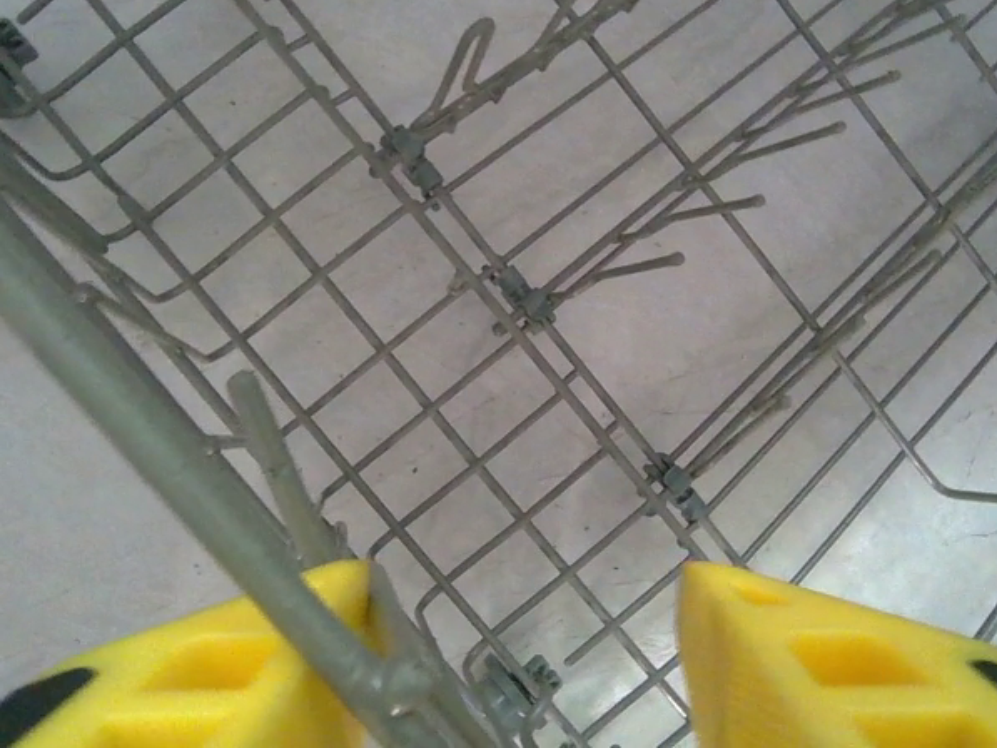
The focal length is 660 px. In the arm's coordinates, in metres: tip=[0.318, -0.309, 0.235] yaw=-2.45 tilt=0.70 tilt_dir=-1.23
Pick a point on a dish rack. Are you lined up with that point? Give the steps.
Dish rack: at (391, 271)
Going straight down, the gripper lands at: (398, 519)
Offset right in the picture ~ -0.006 m
Offset up in the picture ~ 0.112 m
Picture right, in the arm's axes = (cos(yaw), sin(yaw)) = (cos(-2.45), sin(-2.45)) = (-0.770, -0.638)
Picture up, in the arm's axes = (-sin(yaw), cos(yaw)) = (0.638, -0.770)
Move = offset right * picture right + offset up * picture up = -0.006 * (-0.770, -0.638) + 0.112 * (0.638, -0.770) = (0.076, -0.082) m
Target = tip + move = (0.318, -0.309) + (0.076, -0.082) = (0.394, -0.391) m
Distance to move = sqrt(0.076**2 + (-0.082)**2) = 0.112 m
Lined up (within 0.02 m)? 0.112 >= 0.02, so no
